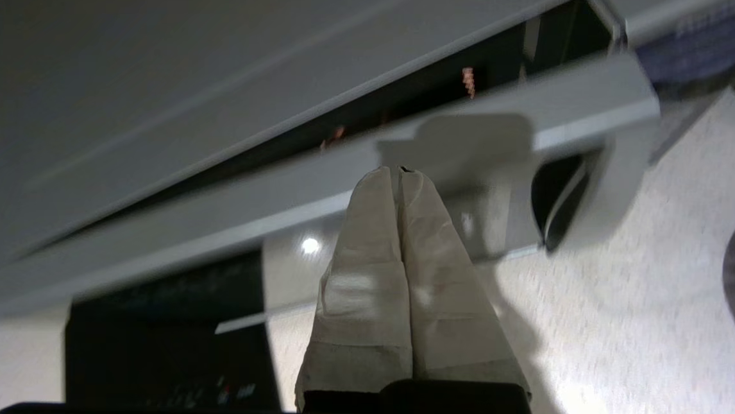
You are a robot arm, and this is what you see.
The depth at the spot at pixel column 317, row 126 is 8 inches.
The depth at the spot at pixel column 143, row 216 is 8 inches.
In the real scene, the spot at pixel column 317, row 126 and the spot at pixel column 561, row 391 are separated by 13 inches, point to point.
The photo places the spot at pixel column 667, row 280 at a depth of 15 inches.
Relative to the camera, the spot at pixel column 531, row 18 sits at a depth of 7 inches.
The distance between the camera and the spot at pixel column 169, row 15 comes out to 10 inches.
